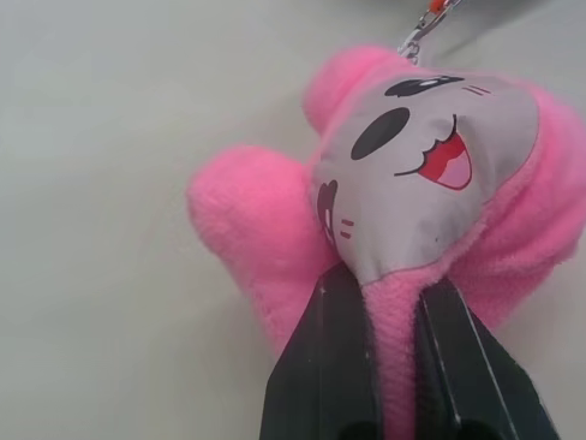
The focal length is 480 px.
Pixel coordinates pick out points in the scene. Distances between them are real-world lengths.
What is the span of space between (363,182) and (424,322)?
2.9 cm

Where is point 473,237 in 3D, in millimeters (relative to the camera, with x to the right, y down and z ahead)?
(31, 3, 80)

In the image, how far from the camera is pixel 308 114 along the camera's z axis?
0.14 metres

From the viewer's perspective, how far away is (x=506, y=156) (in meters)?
0.08

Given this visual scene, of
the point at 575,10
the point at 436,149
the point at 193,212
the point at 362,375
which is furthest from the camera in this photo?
the point at 575,10

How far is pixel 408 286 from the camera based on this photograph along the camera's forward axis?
0.07m

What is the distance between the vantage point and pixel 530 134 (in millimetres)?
84

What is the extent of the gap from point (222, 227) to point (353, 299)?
43 millimetres

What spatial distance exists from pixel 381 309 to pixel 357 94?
0.06 meters

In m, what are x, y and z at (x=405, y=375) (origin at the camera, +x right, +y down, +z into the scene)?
(0.016, 0.023, 0.067)

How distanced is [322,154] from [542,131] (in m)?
0.04

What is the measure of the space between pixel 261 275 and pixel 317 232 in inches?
0.61

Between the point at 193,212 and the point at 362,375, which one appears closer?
the point at 362,375

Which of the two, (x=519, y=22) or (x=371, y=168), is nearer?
(x=371, y=168)

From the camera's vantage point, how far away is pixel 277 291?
0.10 metres

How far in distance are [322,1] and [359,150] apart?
12.5 centimetres

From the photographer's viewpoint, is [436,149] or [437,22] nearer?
[436,149]

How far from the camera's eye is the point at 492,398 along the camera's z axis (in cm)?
5.7

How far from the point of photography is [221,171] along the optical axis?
0.358 feet

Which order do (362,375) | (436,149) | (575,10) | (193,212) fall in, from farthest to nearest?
(575,10), (193,212), (436,149), (362,375)

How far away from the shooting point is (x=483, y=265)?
87 millimetres

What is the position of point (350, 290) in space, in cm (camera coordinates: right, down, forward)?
(0.9, 1.1, 7.2)

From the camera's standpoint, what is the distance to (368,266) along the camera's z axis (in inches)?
2.95
